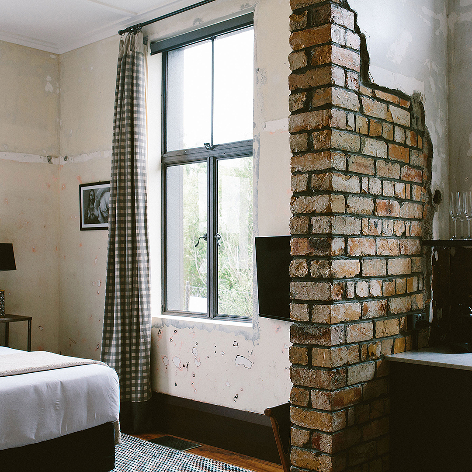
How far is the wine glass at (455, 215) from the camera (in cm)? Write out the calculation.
Edge pixels: (457, 191), (452, 239)
Real size ≈ 25.4 cm
Size in the image = √((457 − 452)² + (239 − 191)²) = 48 px
Focal length ≈ 540 px
Distance = focal length × real size / size in the image = 540 × 25.4 / 48 = 285.8 cm
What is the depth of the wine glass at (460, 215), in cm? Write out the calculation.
Edge pixels: (458, 191), (460, 238)
Real size ≈ 25.3 cm
Size in the image = √((460 − 458)² + (238 − 191)²) = 47 px
Distance = focal length × real size / size in the image = 540 × 25.3 / 47 = 290.7 cm
